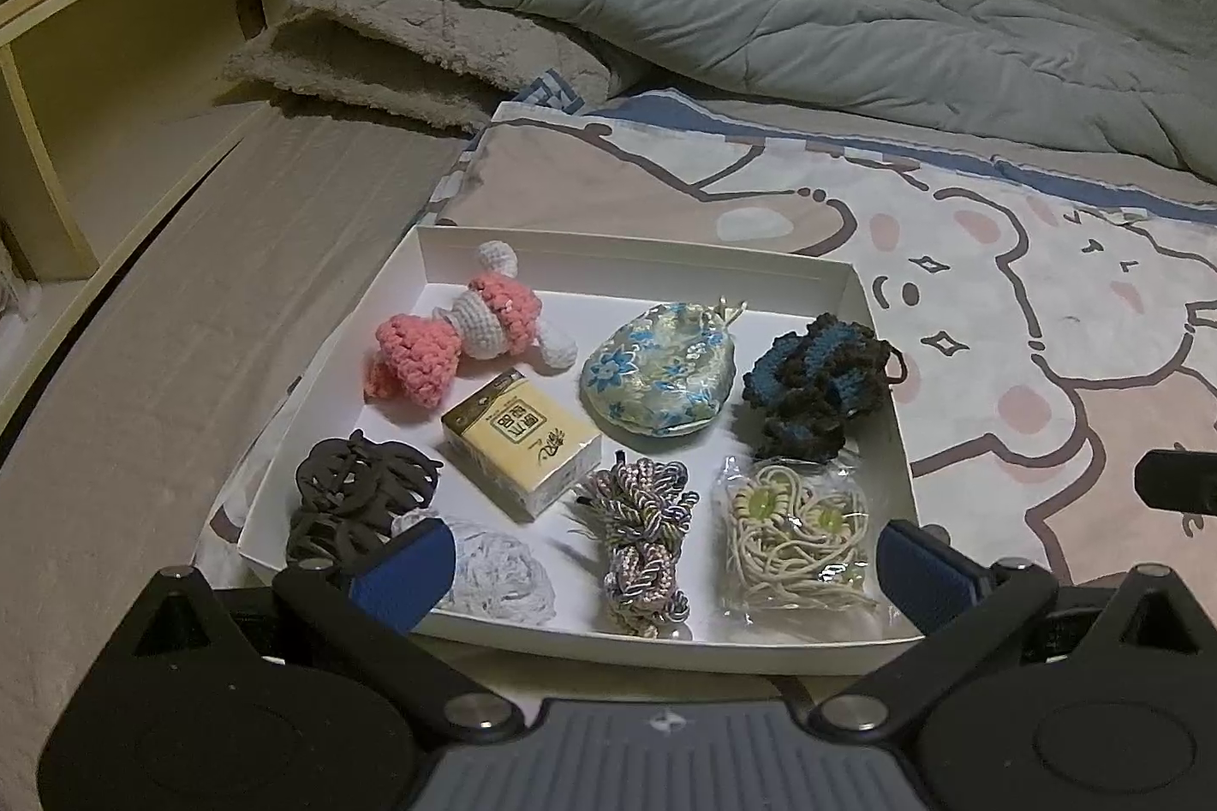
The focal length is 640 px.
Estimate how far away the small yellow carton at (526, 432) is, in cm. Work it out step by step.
Physical size ~ 5.4 cm
Edge pixels: (486, 478), (555, 402)
Size in pixels = sqrt((555 - 486)**2 + (478 - 402)**2) = 103 px
Distance = focal length * physical size / size in pixels = 640 * 5.4 / 103 = 33.6 cm
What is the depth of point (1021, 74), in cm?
68.6
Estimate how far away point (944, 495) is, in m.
0.335
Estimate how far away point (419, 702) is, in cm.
6.1
